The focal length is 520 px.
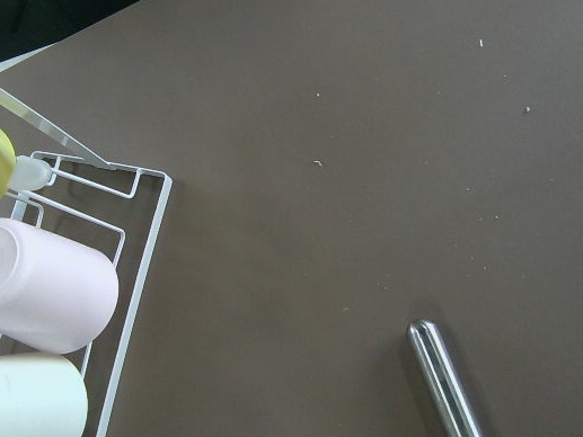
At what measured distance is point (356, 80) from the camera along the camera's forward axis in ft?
1.505

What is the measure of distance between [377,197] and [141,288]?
0.209 m

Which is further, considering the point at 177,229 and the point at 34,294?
the point at 177,229

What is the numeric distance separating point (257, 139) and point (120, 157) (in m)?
0.126

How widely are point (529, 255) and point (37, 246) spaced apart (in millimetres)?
345

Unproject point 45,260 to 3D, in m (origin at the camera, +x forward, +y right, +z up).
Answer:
(0.295, -0.140, -0.024)

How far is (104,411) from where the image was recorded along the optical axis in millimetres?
412

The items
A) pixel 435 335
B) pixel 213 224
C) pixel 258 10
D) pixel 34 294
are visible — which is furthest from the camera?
pixel 258 10

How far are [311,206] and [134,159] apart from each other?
16.6 cm

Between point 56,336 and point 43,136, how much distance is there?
23.5cm

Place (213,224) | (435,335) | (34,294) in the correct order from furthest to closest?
1. (213,224)
2. (435,335)
3. (34,294)

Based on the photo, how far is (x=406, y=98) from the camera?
1.474ft

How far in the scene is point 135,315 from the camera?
43.2 cm

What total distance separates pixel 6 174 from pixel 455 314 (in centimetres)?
35.0

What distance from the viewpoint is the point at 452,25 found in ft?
1.509

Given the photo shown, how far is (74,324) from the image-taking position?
32.2 centimetres

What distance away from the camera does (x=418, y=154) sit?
0.436 metres

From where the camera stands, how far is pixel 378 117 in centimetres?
44.8

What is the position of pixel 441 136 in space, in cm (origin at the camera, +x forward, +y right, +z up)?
(43.8, 12.4, 6.8)

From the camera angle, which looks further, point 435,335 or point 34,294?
point 435,335

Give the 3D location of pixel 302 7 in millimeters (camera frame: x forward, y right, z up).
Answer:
(482, 10, 196)

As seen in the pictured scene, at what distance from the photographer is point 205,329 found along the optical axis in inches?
16.66

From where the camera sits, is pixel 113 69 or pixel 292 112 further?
pixel 113 69
